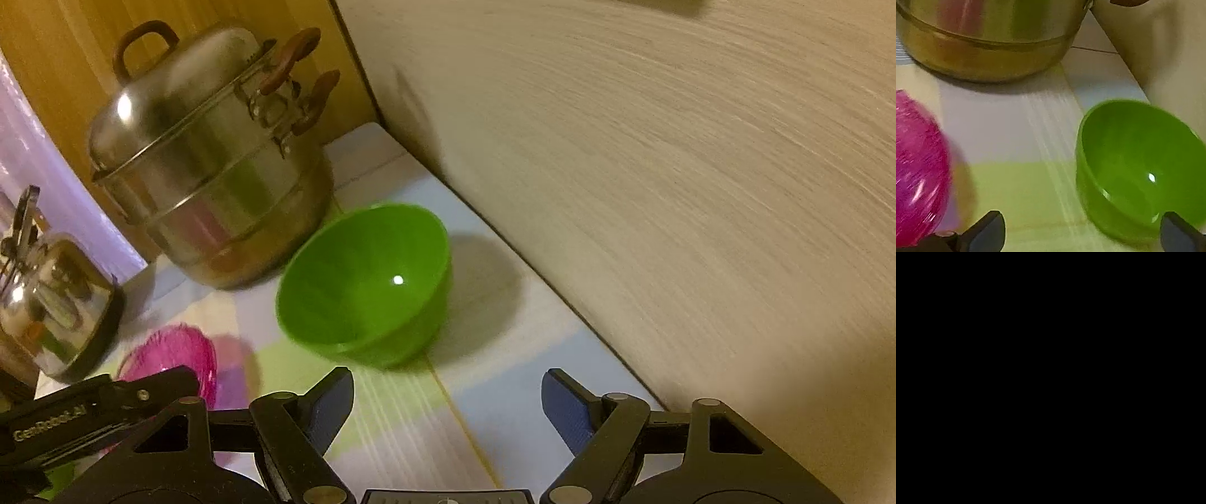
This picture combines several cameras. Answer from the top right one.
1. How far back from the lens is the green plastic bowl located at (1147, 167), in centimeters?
Roughly 36.4 cm from the viewpoint.
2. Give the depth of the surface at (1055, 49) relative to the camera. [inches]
Maybe 15.9 in.
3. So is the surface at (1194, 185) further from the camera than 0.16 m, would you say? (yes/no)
yes
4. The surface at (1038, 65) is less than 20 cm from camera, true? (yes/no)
no
